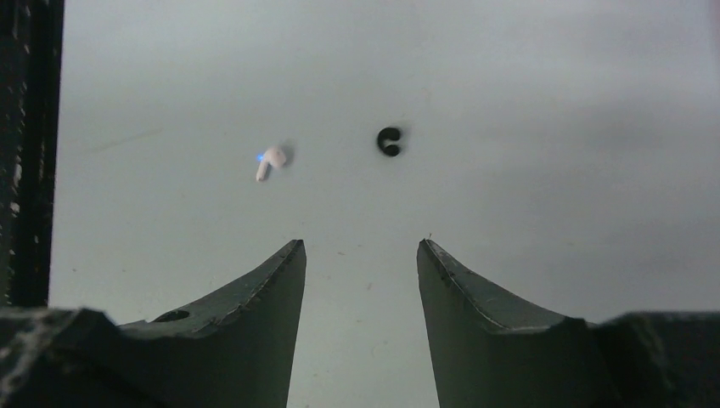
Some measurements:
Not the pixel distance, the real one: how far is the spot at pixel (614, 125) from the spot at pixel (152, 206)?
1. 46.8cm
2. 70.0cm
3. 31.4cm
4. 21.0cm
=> 1. 46.8cm
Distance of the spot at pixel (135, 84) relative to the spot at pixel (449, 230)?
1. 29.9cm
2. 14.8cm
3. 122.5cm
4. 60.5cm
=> 1. 29.9cm
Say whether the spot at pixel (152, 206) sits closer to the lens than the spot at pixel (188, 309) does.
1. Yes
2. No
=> 2. No
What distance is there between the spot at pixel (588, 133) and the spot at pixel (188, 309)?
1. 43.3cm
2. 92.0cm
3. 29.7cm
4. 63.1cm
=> 1. 43.3cm
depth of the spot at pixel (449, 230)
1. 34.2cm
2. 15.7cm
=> 1. 34.2cm
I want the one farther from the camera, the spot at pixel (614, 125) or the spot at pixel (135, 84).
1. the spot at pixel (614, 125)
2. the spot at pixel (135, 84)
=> 1. the spot at pixel (614, 125)
